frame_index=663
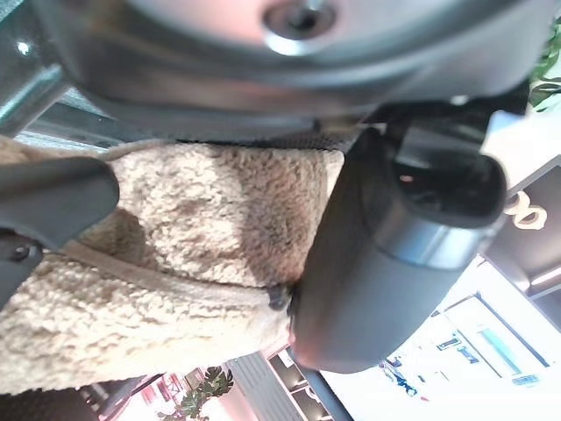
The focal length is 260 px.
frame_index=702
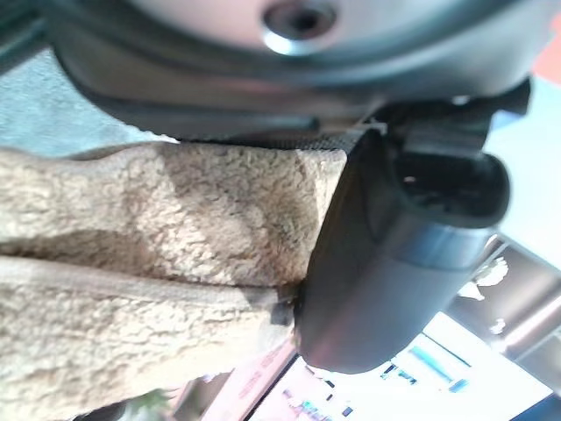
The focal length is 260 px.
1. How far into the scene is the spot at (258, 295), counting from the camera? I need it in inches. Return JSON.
{"result_in": 3.0}
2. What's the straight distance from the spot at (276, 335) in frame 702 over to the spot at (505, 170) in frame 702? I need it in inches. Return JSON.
{"result_in": 2.9}
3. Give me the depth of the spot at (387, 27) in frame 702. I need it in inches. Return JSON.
{"result_in": 1.7}
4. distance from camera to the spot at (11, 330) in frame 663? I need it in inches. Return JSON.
{"result_in": 3.0}
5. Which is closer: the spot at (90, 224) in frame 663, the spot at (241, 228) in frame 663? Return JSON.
{"result": "spot at (90, 224) in frame 663"}
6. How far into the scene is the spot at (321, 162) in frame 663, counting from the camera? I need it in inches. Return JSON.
{"result_in": 4.2}
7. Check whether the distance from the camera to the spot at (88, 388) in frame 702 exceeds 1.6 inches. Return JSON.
{"result": true}
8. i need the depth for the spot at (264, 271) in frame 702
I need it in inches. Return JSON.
{"result_in": 3.0}
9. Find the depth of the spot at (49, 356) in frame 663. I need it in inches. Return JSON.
{"result_in": 3.2}
